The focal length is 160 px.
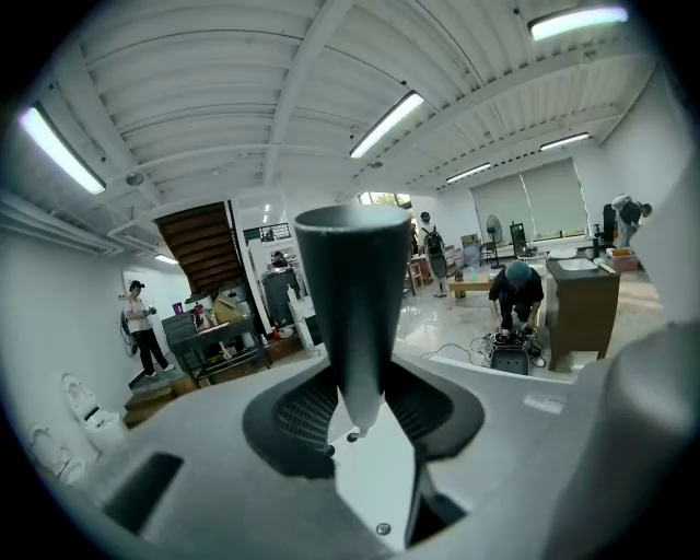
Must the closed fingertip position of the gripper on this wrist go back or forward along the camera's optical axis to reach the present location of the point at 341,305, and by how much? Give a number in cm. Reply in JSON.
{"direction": "back", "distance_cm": 5.3}

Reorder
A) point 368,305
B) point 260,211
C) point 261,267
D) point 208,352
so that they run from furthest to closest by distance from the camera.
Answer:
point 260,211 → point 261,267 → point 208,352 → point 368,305

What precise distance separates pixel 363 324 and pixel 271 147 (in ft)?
7.38

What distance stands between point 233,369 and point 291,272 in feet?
5.81

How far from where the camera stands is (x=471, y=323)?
1949 millimetres

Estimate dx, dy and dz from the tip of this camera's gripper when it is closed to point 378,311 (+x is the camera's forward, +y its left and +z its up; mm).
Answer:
(-51, -1, 41)

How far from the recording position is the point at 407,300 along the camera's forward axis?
3.68 metres

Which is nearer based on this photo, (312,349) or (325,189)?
(312,349)

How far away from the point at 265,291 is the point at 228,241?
1500 millimetres

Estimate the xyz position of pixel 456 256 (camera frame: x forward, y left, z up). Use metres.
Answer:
(5.227, -3.598, 0.729)

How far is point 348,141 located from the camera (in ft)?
6.70

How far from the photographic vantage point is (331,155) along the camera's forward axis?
2354mm

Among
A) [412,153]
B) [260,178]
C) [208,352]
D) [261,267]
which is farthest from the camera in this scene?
[261,267]

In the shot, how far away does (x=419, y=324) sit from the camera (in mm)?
2430

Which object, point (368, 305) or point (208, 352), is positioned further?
point (208, 352)

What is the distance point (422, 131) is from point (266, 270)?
400.7cm

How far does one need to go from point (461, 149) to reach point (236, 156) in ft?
13.46

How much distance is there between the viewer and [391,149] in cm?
238.5

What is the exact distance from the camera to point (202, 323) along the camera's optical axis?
69.62 inches

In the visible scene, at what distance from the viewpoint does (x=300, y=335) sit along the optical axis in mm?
2383

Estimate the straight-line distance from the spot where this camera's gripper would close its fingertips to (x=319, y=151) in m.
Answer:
2.88

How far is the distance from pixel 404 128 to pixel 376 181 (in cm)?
180.9

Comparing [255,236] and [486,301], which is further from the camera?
[255,236]

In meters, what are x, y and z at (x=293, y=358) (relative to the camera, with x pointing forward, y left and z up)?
(2.294, 0.916, -1.238)

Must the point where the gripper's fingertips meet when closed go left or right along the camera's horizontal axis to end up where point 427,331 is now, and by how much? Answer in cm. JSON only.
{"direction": "right", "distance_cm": 102.2}

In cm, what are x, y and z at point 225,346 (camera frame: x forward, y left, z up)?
(189.1, 180.2, -97.4)

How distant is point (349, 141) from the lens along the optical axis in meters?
2.05
